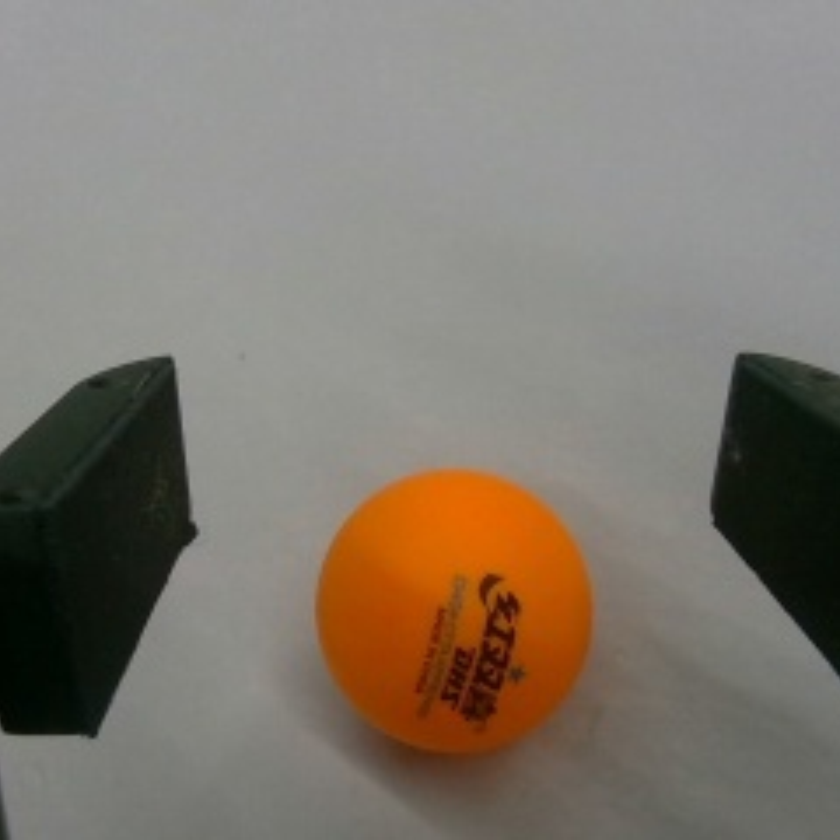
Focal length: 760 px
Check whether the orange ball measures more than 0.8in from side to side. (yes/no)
Yes.
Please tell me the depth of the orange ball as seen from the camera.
3.7in.
